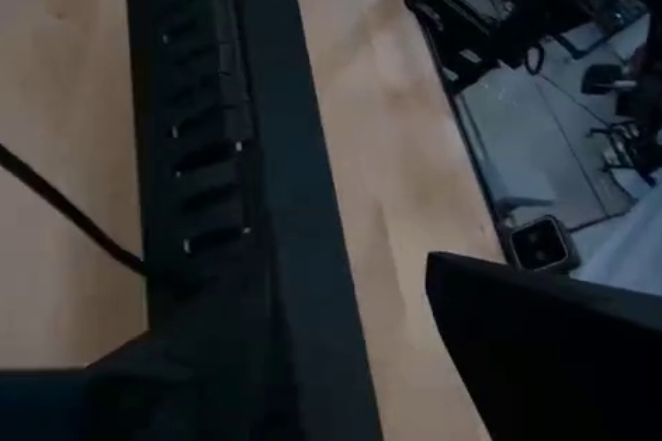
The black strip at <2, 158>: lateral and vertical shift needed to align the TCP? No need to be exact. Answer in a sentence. Before approaching the black strip at <2, 158>, the arm must first move 14 cm left and 1 cm up.
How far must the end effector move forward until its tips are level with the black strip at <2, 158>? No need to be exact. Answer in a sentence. To be level with the black strip at <2, 158>, the gripper must still advance 8 cm.
